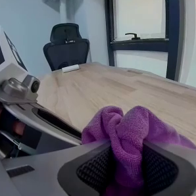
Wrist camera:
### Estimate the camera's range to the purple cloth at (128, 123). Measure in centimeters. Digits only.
10

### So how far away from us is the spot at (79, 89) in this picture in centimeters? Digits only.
42

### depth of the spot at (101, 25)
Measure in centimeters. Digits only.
108

